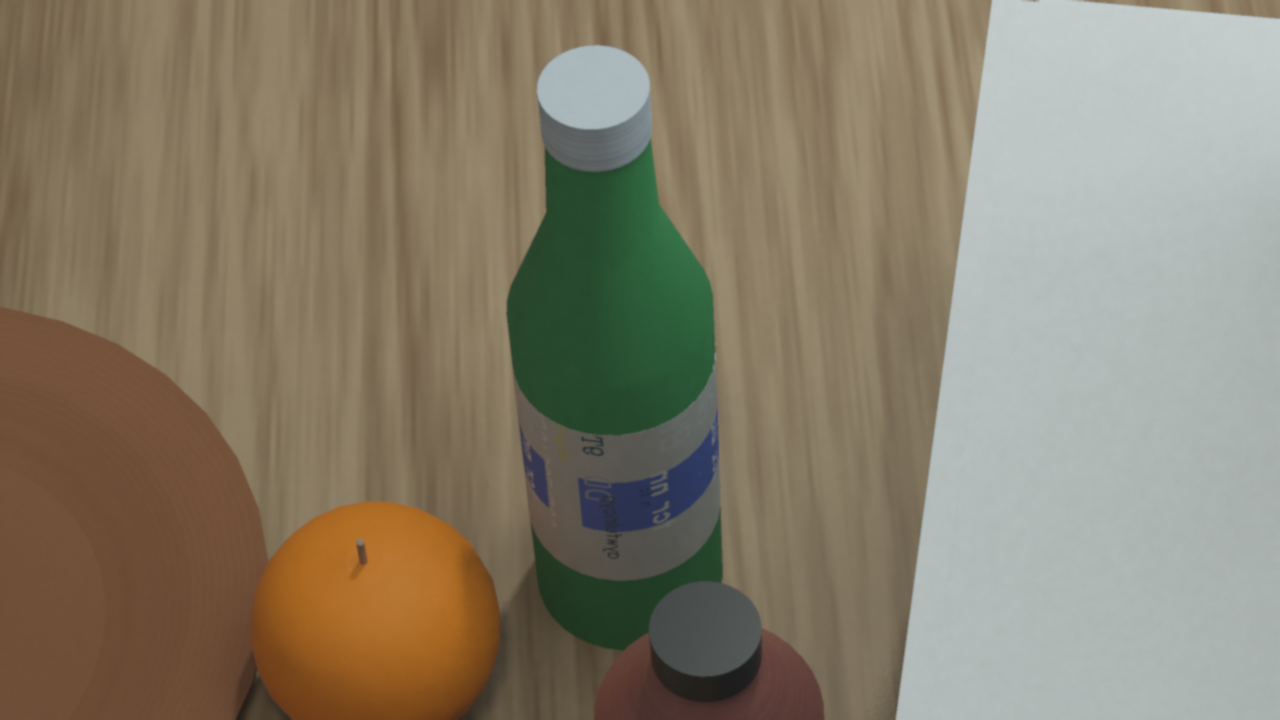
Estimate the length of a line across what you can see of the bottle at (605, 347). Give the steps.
Real size ≈ 5.9 cm
Endpoints: (511, 358), (714, 335)
Apparent size = √((714 − 511)² + (358 − 335)²) = 204 px
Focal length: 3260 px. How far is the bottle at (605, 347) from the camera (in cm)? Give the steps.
Depth = focal length × real size / apparent size = 3260 × 5.9 / 204 = 94.3 cm
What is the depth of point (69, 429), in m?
1.08
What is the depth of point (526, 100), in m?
1.18
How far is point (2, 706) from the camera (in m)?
1.02
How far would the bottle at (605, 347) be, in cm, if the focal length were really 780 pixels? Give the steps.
Depth = focal length × real size / apparent size = 780 × 5.9 / 204 = 22.6 cm
